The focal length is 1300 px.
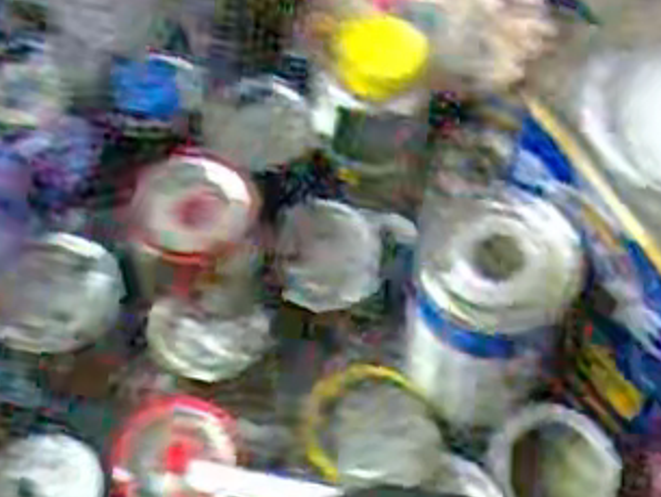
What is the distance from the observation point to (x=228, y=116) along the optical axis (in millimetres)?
859

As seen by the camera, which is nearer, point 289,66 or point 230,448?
point 230,448

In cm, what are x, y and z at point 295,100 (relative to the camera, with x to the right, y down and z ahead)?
(-2.2, -9.6, 85.3)

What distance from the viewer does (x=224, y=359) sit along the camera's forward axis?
0.78m

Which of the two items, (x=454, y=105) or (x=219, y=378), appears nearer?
(x=219, y=378)

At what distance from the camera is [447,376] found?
29.56 inches

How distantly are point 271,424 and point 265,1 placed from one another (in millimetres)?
272

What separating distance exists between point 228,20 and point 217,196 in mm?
160

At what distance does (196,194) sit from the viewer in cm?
73.9

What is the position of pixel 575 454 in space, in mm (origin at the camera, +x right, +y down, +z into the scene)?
(144, 122, 764)

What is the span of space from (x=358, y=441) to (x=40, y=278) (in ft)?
0.68

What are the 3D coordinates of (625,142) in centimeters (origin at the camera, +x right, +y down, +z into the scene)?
(14.4, -5.2, 62.9)

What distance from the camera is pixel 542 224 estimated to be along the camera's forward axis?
2.212 feet

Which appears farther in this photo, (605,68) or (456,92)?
(456,92)

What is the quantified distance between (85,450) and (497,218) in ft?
0.88

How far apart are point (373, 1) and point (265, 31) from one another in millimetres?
82

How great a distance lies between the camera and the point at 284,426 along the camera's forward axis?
2.527 feet

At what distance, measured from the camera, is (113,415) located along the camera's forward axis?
0.76 metres

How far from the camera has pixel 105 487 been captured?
751mm

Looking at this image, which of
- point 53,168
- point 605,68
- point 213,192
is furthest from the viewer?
point 53,168

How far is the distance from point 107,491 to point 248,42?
29.7 centimetres

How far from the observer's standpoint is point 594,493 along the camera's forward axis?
0.75m

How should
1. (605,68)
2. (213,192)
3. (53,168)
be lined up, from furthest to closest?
(53,168) → (213,192) → (605,68)
